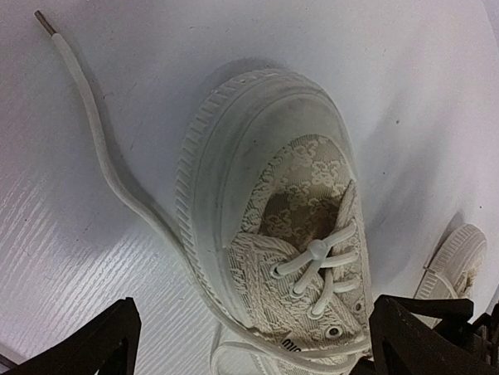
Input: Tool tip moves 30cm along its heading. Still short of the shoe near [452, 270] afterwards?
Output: No
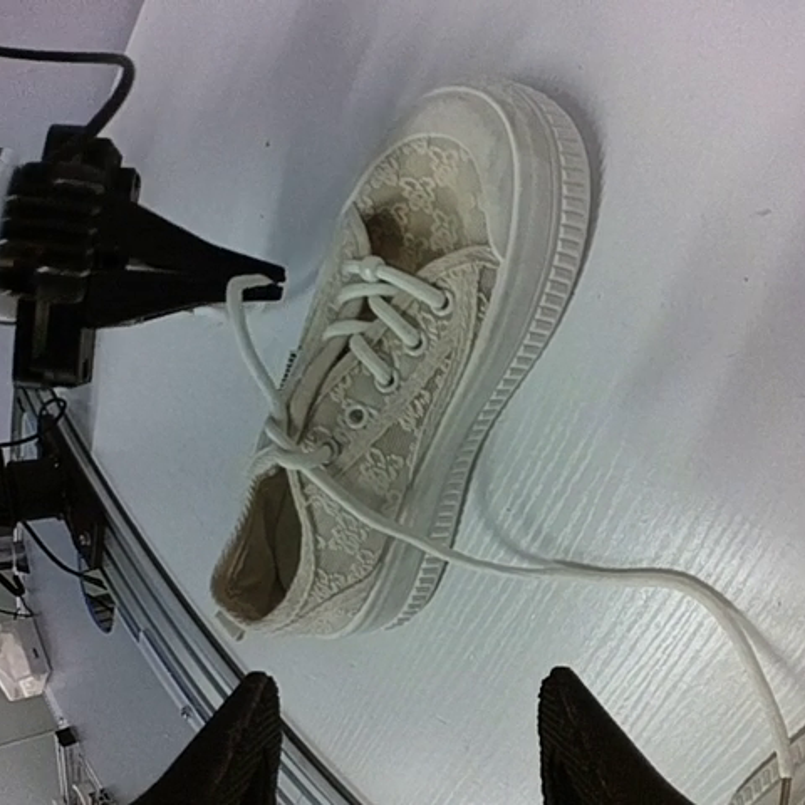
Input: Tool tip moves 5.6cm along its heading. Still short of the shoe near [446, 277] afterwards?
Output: Yes
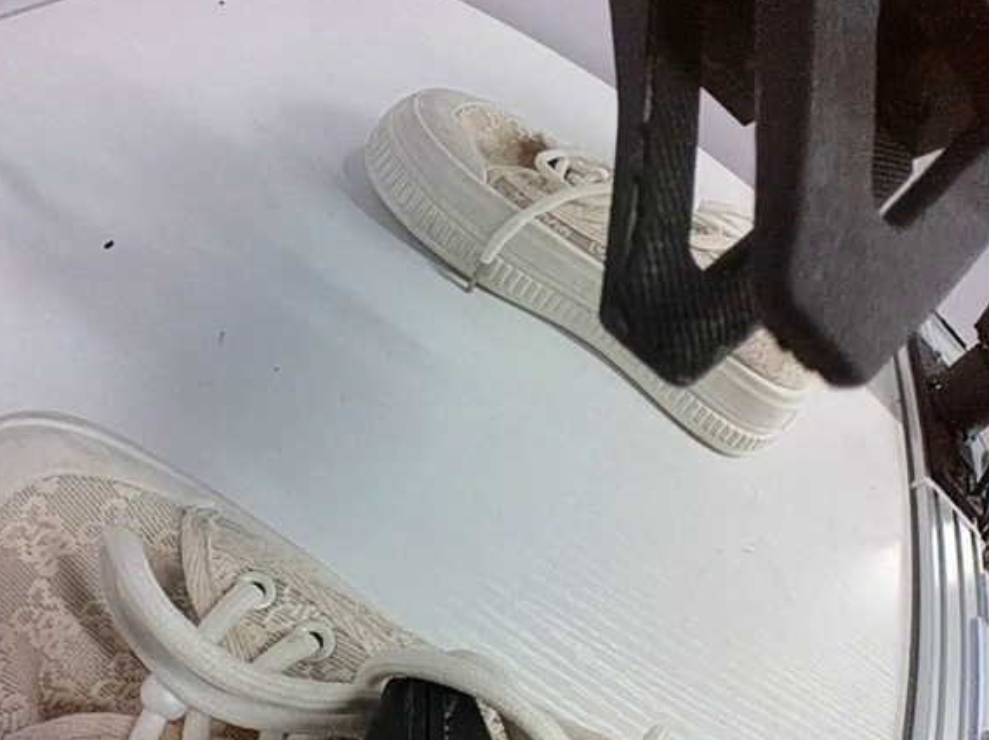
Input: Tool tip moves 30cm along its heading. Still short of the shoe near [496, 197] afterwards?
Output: No
